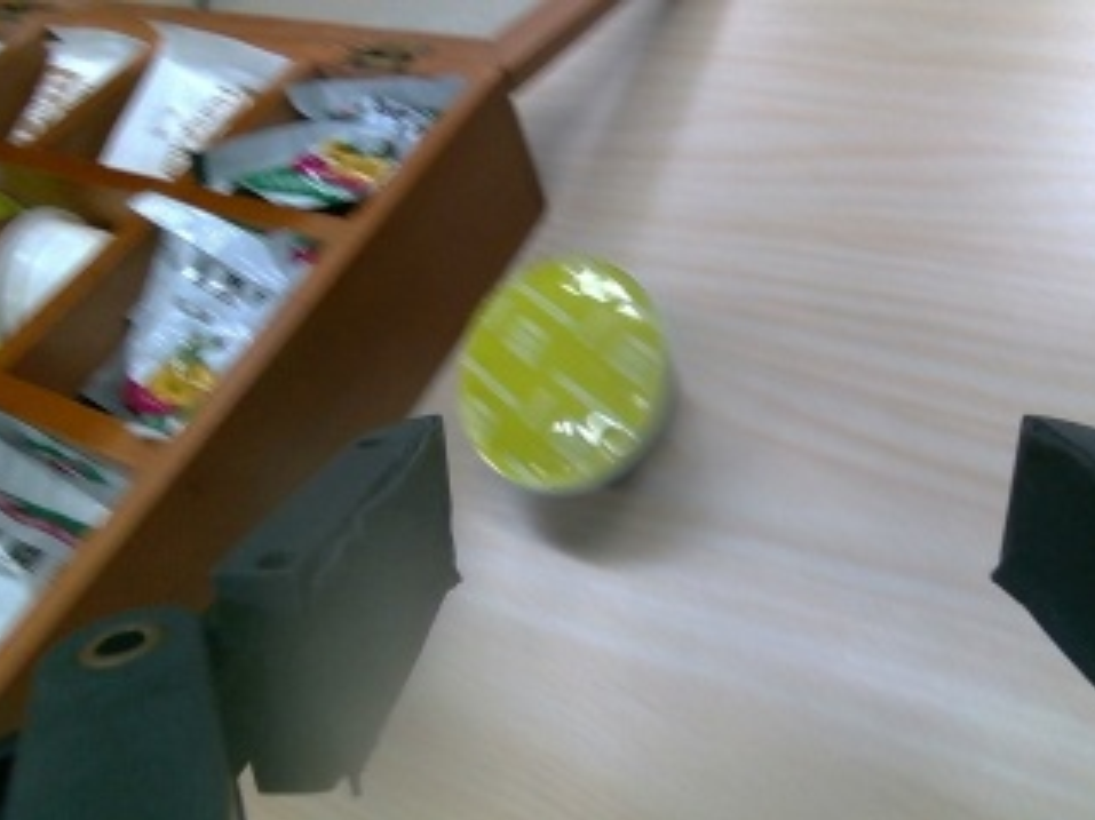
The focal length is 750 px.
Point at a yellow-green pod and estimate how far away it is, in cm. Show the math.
Pixel: (564, 372)
Edge pixels: (458, 373), (671, 373)
Apparent span = 671 - 458 = 213 px
Physical span ≈ 5.0 cm
Depth = focal length * physical span / apparent span = 750 * 5.0 / 213 = 17.6 cm
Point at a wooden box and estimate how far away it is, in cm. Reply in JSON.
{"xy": [365, 324], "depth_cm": 18.1}
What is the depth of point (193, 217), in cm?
18.5
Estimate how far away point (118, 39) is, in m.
0.25
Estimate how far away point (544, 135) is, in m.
0.27
